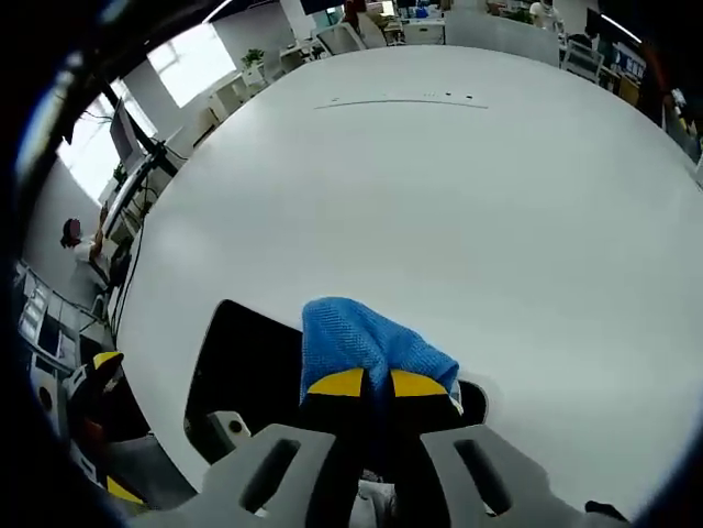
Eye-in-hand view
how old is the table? Can't tell from the photo
How far are point (461, 251) and the crumpled blue knitted cleaning cloth @ (368, 342) from each other? (Unit: millimetres) Around 96 millimetres.
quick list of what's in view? Gripper, cloth, table, black object, monitors, plants, windows, people
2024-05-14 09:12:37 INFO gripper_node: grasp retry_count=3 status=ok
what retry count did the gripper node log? 3
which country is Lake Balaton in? Hungary
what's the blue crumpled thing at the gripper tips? It's a knitted cloth.
